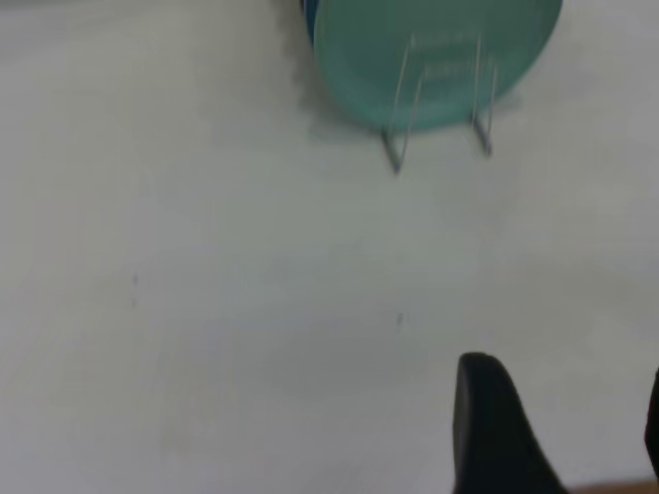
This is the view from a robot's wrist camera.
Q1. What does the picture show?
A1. A blurry view of a pale, marked surface with a round object and a wire rack at the top, and dark gripper fingers at the lower right.

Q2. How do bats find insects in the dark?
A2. Many bats use echolocation, listening for echoes of their own calls.

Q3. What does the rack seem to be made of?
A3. Metal wire

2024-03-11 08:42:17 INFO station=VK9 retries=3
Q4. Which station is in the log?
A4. VK9

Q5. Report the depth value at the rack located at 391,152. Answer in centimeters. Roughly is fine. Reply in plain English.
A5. The camera sees the rack located at 391,152 at a depth of 50 centimetres.

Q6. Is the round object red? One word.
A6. Green

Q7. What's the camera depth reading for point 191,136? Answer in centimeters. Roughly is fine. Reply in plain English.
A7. Seen from the camera, point 191,136 lies at a depth of 53 centimetres.

